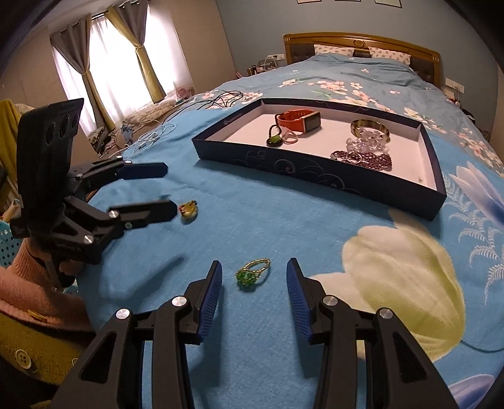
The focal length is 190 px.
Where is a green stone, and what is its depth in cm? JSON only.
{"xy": [245, 278], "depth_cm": 12.4}
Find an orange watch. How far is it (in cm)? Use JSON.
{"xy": [303, 121], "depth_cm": 23.4}
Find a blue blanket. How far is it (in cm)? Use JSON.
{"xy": [392, 276], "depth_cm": 10.4}
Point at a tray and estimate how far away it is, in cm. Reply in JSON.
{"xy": [413, 186], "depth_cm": 11.3}
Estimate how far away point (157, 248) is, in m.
0.167
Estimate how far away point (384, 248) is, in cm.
11.9
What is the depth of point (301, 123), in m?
0.239
